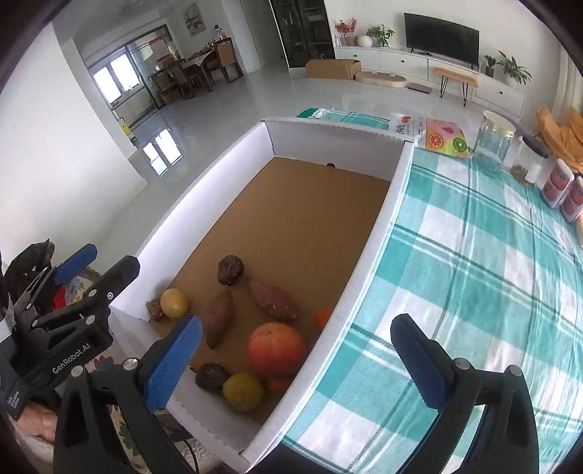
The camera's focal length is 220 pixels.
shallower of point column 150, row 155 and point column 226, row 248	Point column 226, row 248
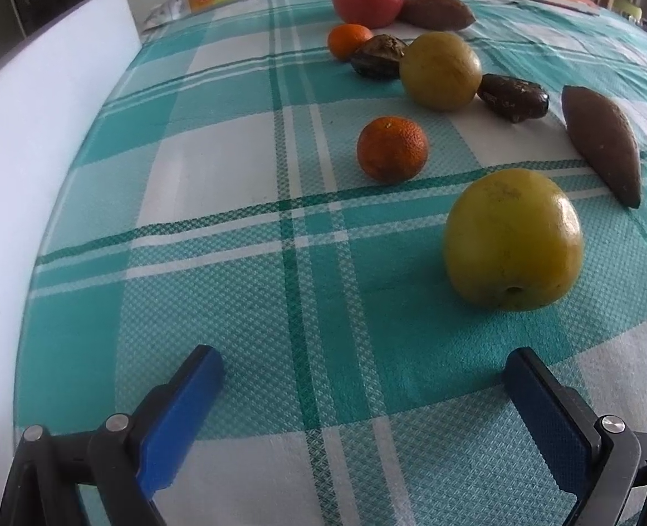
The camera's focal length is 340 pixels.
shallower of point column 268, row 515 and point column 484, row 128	Point column 268, row 515
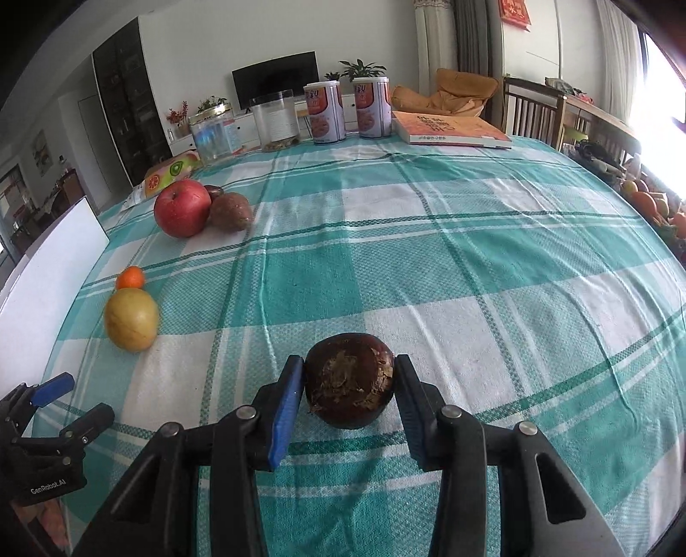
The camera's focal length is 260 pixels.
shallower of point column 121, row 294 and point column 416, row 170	Point column 121, row 294
